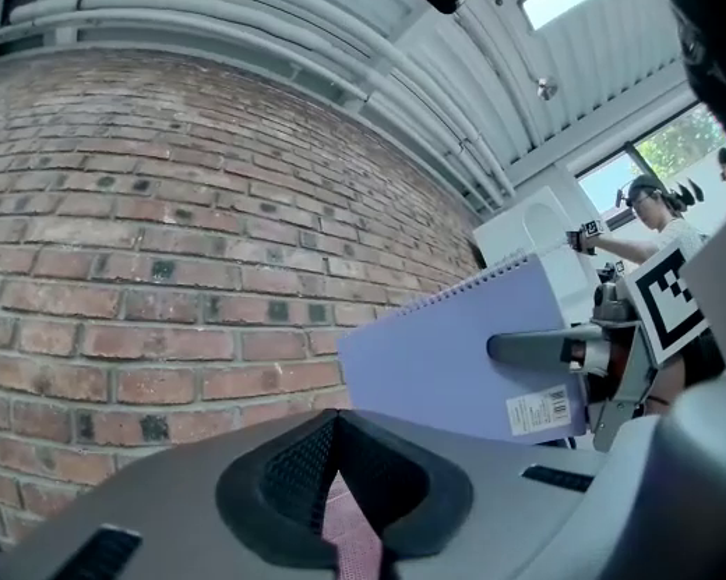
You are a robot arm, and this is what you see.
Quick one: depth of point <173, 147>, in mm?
321 mm
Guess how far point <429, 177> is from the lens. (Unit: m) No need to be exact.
1.45 m
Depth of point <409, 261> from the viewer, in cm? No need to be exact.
72 cm
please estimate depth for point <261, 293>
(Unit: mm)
346 mm
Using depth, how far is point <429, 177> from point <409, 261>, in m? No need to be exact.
1.09 m
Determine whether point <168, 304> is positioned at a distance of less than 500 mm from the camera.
yes
